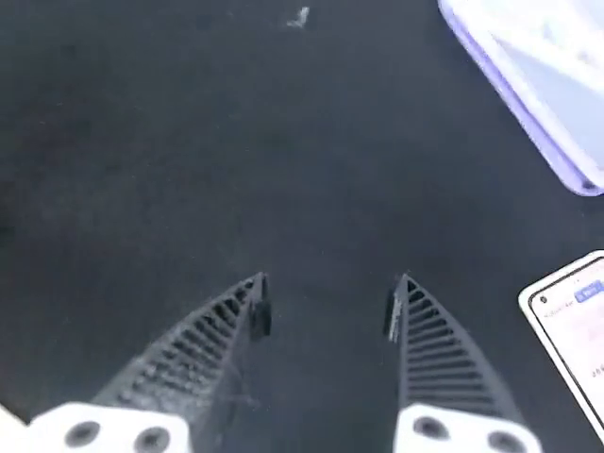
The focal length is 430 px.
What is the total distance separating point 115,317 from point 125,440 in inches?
7.87

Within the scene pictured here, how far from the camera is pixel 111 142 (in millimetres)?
282

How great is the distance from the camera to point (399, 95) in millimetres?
302

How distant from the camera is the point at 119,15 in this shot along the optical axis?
30.5 cm

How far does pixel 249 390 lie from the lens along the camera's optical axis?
24.9cm

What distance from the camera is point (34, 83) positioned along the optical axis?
0.948 feet

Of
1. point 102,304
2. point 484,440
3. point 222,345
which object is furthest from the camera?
point 102,304

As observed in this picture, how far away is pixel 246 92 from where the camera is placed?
0.298 metres

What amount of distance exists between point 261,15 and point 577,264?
0.895 ft

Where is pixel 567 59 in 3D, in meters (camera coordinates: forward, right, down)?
(0.307, 0.194, -0.115)

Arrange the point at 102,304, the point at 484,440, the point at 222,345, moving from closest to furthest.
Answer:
the point at 484,440 → the point at 222,345 → the point at 102,304

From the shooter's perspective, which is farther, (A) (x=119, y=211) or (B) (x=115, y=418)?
(A) (x=119, y=211)

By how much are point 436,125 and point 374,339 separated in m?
0.151

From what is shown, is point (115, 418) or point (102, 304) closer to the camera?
point (115, 418)

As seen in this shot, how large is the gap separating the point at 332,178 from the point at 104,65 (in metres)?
0.175

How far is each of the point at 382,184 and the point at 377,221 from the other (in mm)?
26

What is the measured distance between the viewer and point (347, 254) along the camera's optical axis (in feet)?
0.895

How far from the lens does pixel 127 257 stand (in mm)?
264

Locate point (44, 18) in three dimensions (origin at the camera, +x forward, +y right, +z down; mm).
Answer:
(302, -177, -142)

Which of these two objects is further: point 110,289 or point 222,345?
point 110,289

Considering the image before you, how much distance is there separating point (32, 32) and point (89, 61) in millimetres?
47

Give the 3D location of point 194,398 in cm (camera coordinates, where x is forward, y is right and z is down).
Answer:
(8.4, -2.0, 3.5)

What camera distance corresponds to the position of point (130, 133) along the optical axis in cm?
28.5
